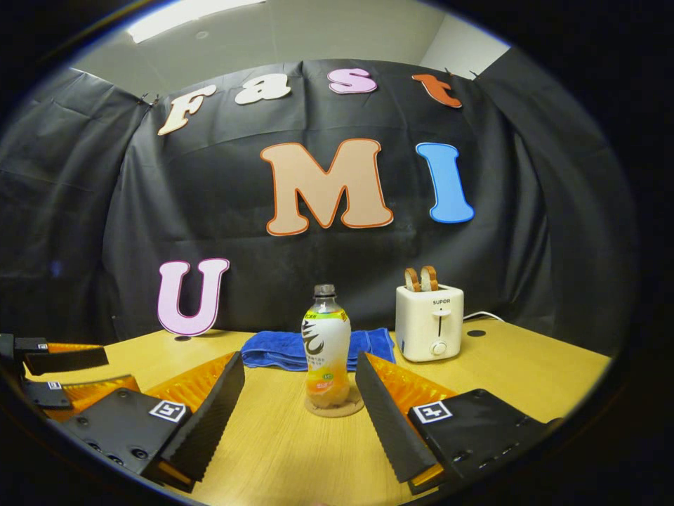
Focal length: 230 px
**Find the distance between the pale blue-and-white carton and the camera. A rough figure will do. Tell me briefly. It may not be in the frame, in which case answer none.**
none

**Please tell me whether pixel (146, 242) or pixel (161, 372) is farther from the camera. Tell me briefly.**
pixel (146, 242)

